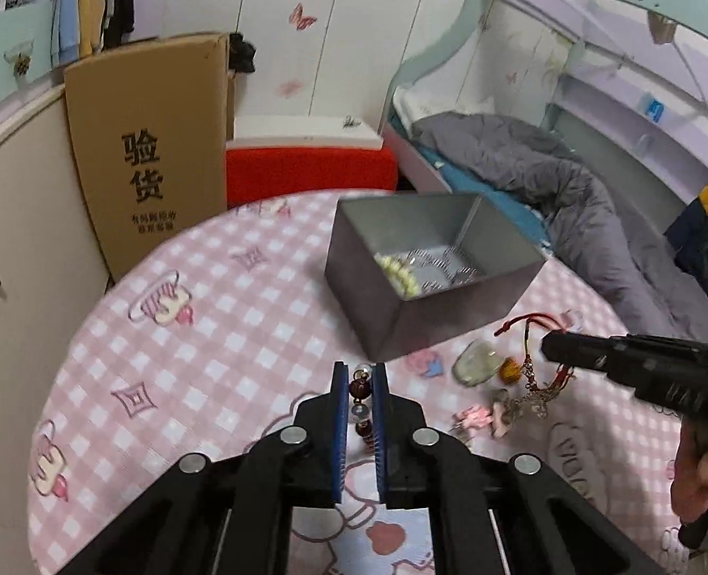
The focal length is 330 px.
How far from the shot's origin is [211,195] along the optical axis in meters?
0.862

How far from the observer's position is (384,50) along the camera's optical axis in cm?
123.8

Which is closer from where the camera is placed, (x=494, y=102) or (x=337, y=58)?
(x=337, y=58)

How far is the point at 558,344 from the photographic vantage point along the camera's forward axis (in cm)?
16.2

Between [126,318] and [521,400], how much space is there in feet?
0.960

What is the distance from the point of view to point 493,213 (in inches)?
10.37

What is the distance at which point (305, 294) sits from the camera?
24.3 centimetres

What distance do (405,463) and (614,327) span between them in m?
0.362

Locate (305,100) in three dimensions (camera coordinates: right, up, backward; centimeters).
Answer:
(-22.8, 87.0, -134.5)

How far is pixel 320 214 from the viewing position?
31.3cm

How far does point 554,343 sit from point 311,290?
6.80 inches

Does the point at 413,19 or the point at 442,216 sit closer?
the point at 442,216

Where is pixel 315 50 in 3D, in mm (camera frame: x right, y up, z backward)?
(-173, 1046, -1167)

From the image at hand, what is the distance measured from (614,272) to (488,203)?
652mm

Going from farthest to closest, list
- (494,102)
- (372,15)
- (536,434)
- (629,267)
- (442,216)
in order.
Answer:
(494,102) > (372,15) > (629,267) > (442,216) > (536,434)

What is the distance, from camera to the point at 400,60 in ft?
4.247

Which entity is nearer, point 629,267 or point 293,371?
point 293,371

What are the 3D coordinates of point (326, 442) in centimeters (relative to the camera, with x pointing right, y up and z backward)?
(-0.7, -4.1, -8.0)

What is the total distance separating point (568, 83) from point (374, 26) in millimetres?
1305

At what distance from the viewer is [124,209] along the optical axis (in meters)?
0.763

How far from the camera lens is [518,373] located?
21.9 centimetres

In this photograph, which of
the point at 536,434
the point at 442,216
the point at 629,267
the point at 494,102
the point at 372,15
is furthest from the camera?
the point at 494,102

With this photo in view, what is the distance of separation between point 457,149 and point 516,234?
3.595 feet
